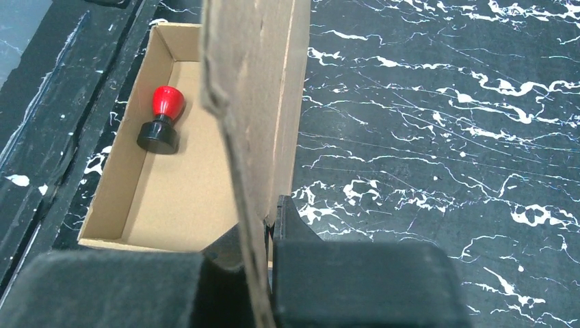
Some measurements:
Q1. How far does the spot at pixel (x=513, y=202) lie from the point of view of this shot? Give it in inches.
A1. It's roughly 13.2 in from the lens.

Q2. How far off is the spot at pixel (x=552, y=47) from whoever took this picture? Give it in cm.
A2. The spot at pixel (x=552, y=47) sits about 40.8 cm away.

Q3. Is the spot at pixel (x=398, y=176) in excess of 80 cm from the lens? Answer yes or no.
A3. no

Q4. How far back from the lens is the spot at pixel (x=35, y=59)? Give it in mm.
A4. I'd say 406 mm.

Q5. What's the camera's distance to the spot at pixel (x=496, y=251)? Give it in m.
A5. Around 0.319 m.

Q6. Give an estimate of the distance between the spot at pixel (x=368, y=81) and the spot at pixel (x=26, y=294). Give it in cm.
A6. The distance is about 40.4 cm.

